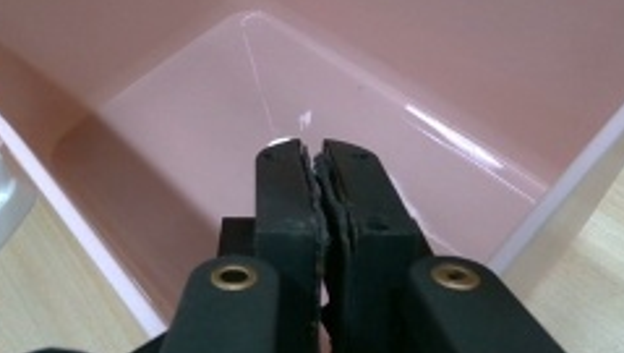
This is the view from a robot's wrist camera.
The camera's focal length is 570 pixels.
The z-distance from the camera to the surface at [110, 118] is 28.0 cm.
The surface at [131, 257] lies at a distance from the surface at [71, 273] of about 2.7 cm.
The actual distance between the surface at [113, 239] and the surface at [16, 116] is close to 7.3 cm.
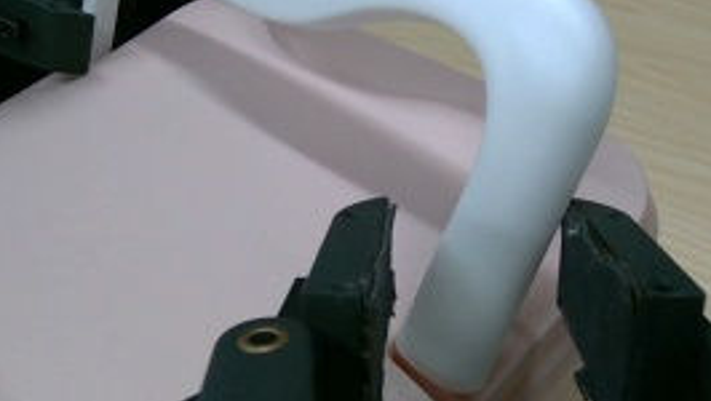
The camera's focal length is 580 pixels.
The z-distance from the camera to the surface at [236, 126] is 18.1 cm.
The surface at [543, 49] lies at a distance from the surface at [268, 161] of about 10.3 cm.
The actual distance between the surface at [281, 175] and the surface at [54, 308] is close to 6.1 cm.
